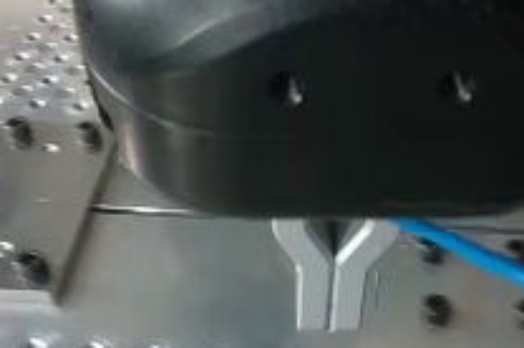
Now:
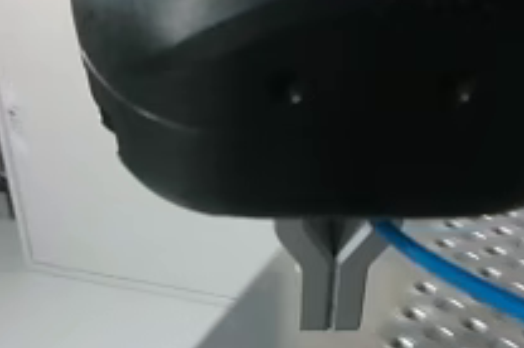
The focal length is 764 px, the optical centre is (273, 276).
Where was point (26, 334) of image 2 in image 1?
out of view
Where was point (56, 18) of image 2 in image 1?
out of view
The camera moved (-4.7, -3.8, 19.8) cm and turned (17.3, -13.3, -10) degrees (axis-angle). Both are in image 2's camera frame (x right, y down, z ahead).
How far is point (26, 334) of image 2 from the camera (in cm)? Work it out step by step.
Match in image 1: out of view, so can't triangulate
Depth: about 150.8 cm
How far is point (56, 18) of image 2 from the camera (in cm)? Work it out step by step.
Match in image 1: out of view, so can't triangulate
Depth: about 142.0 cm
